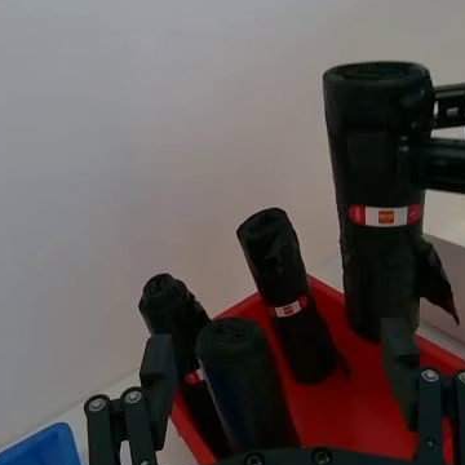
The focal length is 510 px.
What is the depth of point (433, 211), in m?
0.600
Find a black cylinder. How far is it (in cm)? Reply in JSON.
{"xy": [238, 364], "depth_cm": 27.4}
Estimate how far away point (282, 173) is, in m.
0.593
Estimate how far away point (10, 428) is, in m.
0.493
